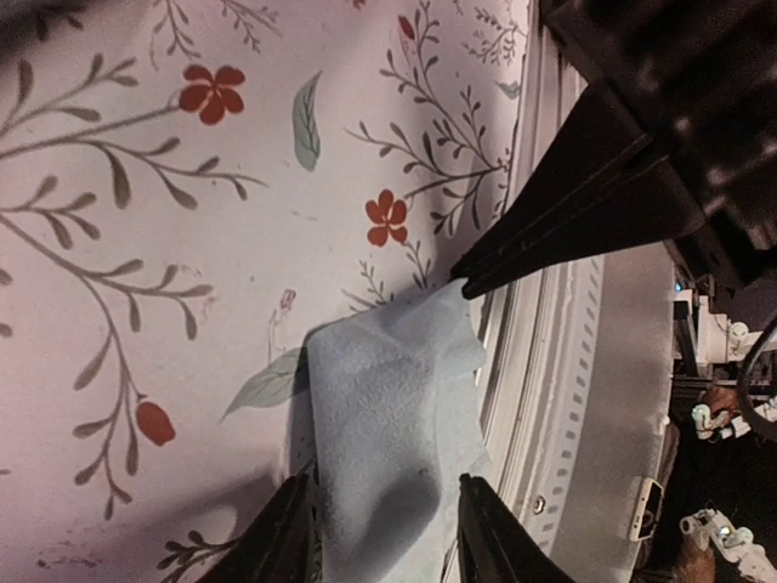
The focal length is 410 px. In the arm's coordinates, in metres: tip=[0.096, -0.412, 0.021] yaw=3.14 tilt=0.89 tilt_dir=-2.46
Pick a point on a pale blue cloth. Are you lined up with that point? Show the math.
Pale blue cloth: pixel (392, 367)
Spot straight below the gripper: (381, 492)
Offset right in the image ≈ 0.005 m
Offset up in the image ≈ 0.032 m
Image right, in the arm's axes = (cos(yaw), sin(yaw)) = (cos(3.14), sin(3.14)) = (-1.000, 0.002)
Image up, in the arm's axes = (-sin(yaw), cos(yaw)) = (-0.002, -1.000)
Move = offset right × image right + offset up × image up = 0.005 × (-1.000, 0.002) + 0.032 × (-0.002, -1.000) = (-0.005, -0.032) m
Goal = tip + move = (0.096, -0.412) + (-0.005, -0.032) = (0.091, -0.444) m
Length of the move = √((-0.005)² + (-0.032)²) = 0.032 m
Lined up (within 0.02 m)? 0.032 ≥ 0.02, so no
